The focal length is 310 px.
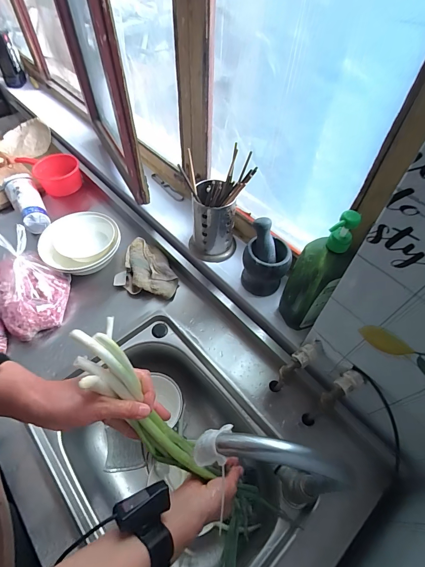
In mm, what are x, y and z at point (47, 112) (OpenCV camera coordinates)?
(-668, -695, 1241)

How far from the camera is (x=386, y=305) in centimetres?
41.1

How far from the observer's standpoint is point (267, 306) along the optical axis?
701 millimetres

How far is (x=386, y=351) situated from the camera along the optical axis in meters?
0.456

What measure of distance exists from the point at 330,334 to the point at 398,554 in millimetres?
338

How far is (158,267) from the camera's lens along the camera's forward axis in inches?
31.61

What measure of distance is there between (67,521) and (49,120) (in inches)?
53.02

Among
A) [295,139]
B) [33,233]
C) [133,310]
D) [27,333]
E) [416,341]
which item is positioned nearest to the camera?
[416,341]

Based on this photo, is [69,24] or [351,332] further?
[69,24]

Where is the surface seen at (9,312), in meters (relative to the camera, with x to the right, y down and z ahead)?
(-0.464, 0.066, 0.698)

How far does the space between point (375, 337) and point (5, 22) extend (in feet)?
6.067

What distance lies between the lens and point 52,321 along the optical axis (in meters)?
0.725

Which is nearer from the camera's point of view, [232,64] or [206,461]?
[206,461]

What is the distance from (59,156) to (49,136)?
198 millimetres

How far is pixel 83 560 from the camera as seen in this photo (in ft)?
1.180

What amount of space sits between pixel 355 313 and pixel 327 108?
35.4 centimetres

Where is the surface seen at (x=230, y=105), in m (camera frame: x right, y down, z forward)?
(0.041, -0.395, 0.679)

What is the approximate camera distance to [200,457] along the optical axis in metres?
0.355

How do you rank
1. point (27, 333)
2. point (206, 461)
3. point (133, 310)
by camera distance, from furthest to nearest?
point (133, 310)
point (27, 333)
point (206, 461)

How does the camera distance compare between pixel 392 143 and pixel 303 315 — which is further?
pixel 303 315

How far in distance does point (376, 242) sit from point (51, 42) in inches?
66.97

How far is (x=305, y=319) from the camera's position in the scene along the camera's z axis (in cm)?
62.2

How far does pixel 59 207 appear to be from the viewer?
1.039 meters
